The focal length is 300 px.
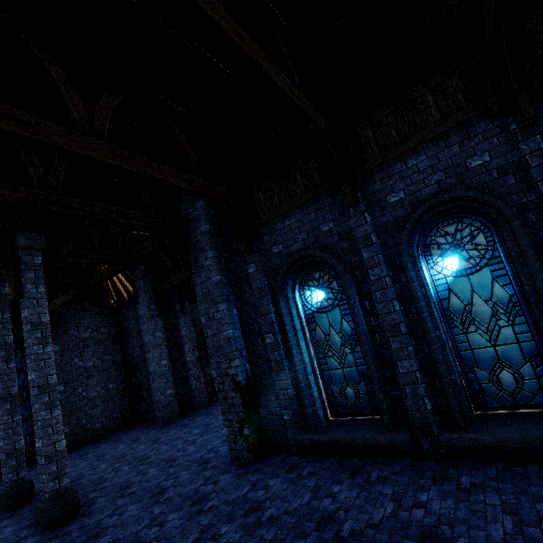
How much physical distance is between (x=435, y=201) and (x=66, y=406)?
17.1 meters

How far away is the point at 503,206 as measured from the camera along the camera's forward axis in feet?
16.8

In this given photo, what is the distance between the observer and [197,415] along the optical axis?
47.4 feet

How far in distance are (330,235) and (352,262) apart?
81cm

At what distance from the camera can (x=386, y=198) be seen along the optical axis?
6.41 meters

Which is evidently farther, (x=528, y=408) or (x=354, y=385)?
(x=354, y=385)

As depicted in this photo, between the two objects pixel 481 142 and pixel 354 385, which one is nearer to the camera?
pixel 481 142

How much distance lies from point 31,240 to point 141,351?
959cm

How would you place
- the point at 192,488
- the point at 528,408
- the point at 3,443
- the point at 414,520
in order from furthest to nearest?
the point at 3,443
the point at 192,488
the point at 528,408
the point at 414,520

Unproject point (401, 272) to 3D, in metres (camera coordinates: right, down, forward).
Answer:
(2.63, 0.03, 6.19)

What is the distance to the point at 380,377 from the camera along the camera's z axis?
6.27m

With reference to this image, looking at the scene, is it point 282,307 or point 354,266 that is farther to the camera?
point 282,307

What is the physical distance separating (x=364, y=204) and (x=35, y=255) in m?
8.68

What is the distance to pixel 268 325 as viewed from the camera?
7840 millimetres

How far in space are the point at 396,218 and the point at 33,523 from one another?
36.2ft

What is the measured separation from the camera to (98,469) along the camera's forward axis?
9792mm

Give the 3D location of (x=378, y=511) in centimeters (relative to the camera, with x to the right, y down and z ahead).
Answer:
(166, 376, 462)

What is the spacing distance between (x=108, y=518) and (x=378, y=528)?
582cm

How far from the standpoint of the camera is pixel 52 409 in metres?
7.22

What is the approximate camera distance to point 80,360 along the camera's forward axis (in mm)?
14996

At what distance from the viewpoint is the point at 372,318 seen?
647 centimetres

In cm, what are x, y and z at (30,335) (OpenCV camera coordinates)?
(-620, 165, 742)

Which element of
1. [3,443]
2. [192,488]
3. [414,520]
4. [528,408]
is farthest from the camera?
[3,443]
